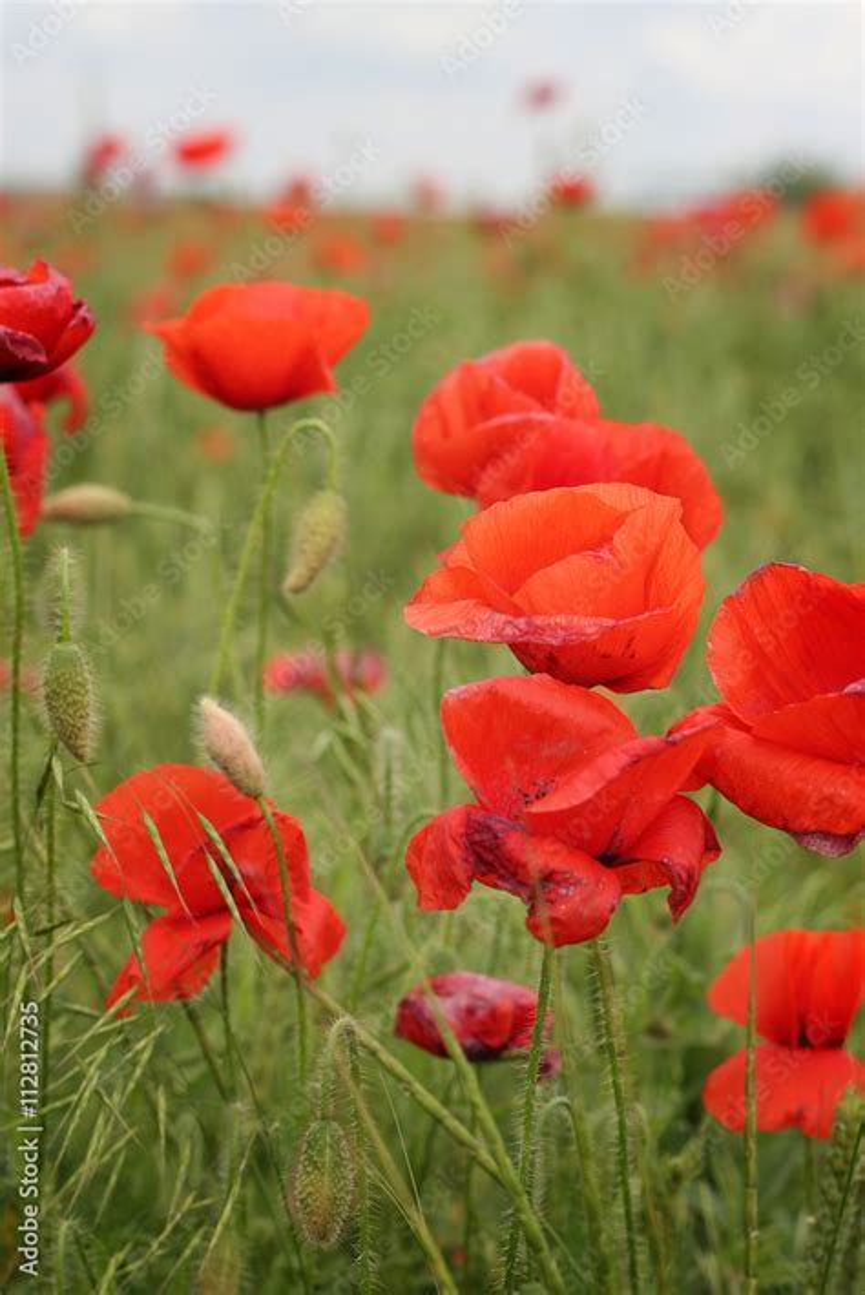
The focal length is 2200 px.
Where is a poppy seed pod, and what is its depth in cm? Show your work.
Location: (322, 1184)
Opposite edges: (318, 1246), (327, 1118)
Size in pixels = √((327 − 318)² + (1246 − 1118)²) = 128 px
True size ≈ 2.4 cm
Distance = focal length × true size / size in pixels = 2200 × 2.4 / 128 = 41.2 cm
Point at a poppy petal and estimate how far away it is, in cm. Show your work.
Location: (524, 735)
Opposite edges: (451, 750), (626, 719)
Size in pixels = √((626 − 451)² + (750 − 719)²) = 178 px
True size ≈ 3.1 cm
Distance = focal length × true size / size in pixels = 2200 × 3.1 / 178 = 38.3 cm
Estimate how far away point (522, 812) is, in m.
0.383
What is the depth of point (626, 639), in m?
0.394
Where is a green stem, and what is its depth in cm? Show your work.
Location: (50, 929)
Opposite edges: (46, 1104), (50, 757)
Size in pixels = √((50 − 46)² + (1104 − 757)²) = 347 px
True size ≈ 7.0 cm
Distance = focal length × true size / size in pixels = 2200 × 7.0 / 347 = 44.4 cm
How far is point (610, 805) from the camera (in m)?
0.380
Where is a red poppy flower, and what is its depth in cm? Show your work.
Location: (562, 807)
Opposite edges: (457, 766), (716, 843)
Size in pixels = √((716 − 457)² + (843 − 766)²) = 270 px
True size ≈ 4.7 cm
Distance = focal length × true size / size in pixels = 2200 × 4.7 / 270 = 38.3 cm
